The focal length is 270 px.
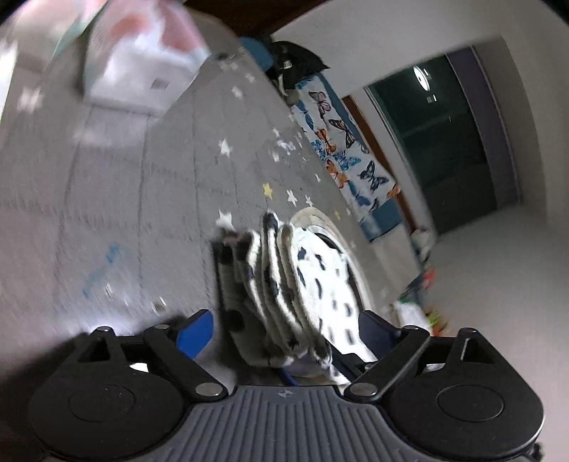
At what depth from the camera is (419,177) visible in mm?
2650

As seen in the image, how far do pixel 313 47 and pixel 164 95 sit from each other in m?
2.021

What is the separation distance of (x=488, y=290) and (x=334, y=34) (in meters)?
2.616

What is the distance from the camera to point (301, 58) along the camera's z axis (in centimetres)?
146.9

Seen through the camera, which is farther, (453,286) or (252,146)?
(453,286)

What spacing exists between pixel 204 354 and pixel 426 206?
123.83 inches

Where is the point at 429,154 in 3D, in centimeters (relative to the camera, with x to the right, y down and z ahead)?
(157.5, -105.1, 246.8)

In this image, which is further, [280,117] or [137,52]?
[280,117]

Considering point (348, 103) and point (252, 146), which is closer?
point (252, 146)

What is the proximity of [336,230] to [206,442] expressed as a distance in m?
0.462

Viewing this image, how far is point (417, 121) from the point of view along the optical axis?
2.296m

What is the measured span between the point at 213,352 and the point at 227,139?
22.5 centimetres

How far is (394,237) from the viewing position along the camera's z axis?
2.143 meters

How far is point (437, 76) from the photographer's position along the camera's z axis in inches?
76.27

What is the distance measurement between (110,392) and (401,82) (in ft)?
9.616

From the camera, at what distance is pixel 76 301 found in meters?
0.098

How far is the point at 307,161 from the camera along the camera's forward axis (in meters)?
0.497

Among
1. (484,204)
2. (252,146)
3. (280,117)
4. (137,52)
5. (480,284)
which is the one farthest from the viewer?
(484,204)

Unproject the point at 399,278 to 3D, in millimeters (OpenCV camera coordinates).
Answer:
(1023, 263, 2239)

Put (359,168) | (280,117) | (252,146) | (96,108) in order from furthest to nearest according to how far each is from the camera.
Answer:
(359,168) > (280,117) > (252,146) > (96,108)

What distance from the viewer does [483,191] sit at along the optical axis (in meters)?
2.492

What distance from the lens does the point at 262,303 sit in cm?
16.7

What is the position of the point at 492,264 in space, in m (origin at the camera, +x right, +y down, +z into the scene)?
(2.141, 0.157, 2.129)
